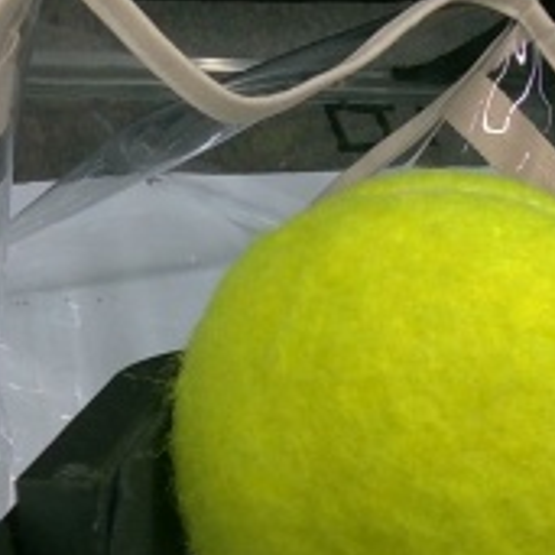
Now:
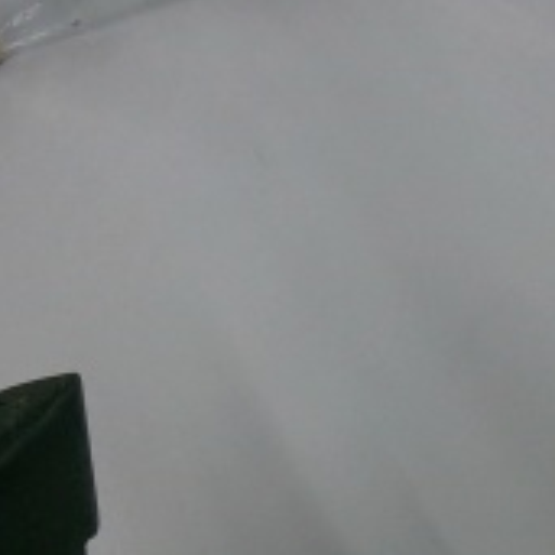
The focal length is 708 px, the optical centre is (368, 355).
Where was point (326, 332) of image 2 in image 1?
out of view
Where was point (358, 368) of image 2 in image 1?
out of view
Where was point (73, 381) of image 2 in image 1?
on the gripper
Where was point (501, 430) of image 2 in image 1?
out of view
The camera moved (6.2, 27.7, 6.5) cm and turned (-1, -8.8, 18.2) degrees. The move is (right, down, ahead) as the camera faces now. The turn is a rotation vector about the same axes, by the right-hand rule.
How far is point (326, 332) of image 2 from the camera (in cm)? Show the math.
In image 1: out of view, so can't triangulate
Depth ≈ 17.7 cm
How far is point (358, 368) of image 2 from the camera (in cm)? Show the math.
In image 1: out of view, so can't triangulate
Depth ≈ 17.3 cm
